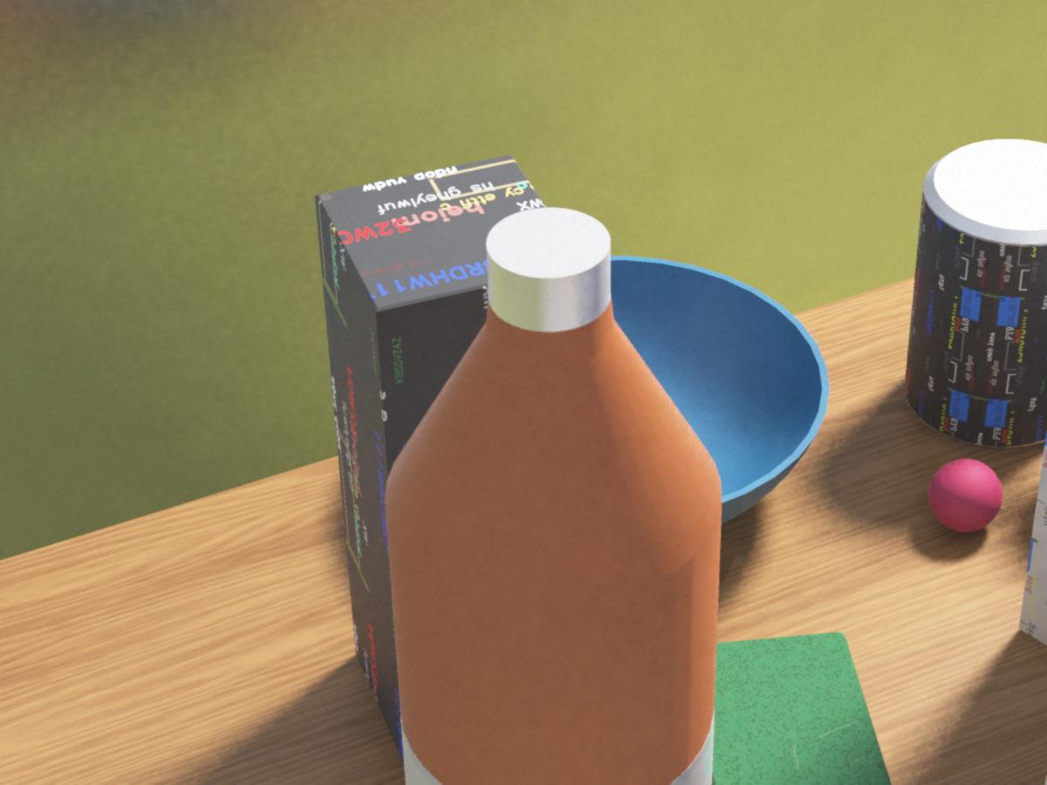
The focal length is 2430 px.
Seen from the camera, which is farther off, the ball at x=965, y=495 or the bottle at x=554, y=542?
ball
Looking at this photo, what's the depth of pixel x=388, y=220, in cm?
77.9
Depth of pixel x=908, y=266 from the viewer, in cm?
141.0
Would you say pixel x=954, y=195 lies more than 80 centimeters from where the camera is? Yes or no?
Yes.
Which one is more in the foreground, pixel x=899, y=384 or pixel x=610, y=379?
pixel x=610, y=379
what depth is pixel x=706, y=279 at
Measure in cm.
102.6
